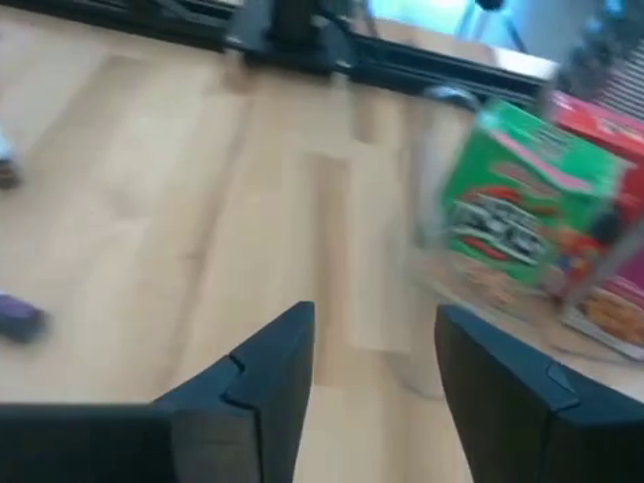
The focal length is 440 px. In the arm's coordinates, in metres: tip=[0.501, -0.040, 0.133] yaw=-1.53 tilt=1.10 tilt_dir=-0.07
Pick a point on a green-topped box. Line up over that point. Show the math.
Green-topped box: pixel (527, 201)
Going straight down, the gripper lands at: (301, 471)
Error right in the image ≈ 0.098 m
Error up in the image ≈ 0.109 m
Image right, in the arm's axes = (cos(yaw), sin(yaw)) = (cos(-1.53), sin(-1.53)) = (0.041, -0.999)
Image up, in the arm's axes = (-sin(yaw), cos(yaw)) = (0.999, 0.041)
Move = error right × image right + error up × image up = 0.098 × (0.041, -0.999) + 0.109 × (0.999, 0.041) = (0.113, -0.093) m
New position = tip + move = (0.501, -0.040) + (0.113, -0.093) = (0.614, -0.133) m
Distance to move = √(0.113² + (-0.093)²) = 0.146 m
Already lined up (within 0.02 m)? 0.146 ≥ 0.02, so no
